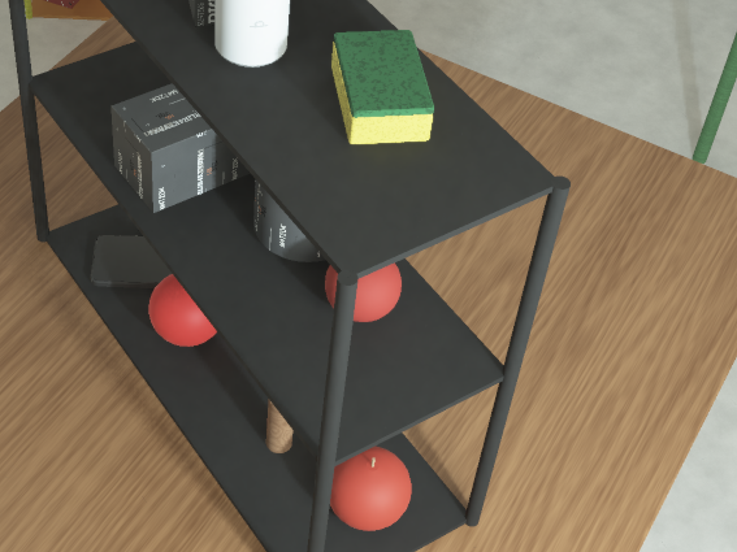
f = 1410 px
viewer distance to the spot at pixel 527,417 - 53.6 inches
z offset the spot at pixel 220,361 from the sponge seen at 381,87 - 15.6 inches
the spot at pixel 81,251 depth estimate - 57.0 inches
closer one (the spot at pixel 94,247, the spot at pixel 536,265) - the spot at pixel 536,265
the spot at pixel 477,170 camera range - 38.1 inches
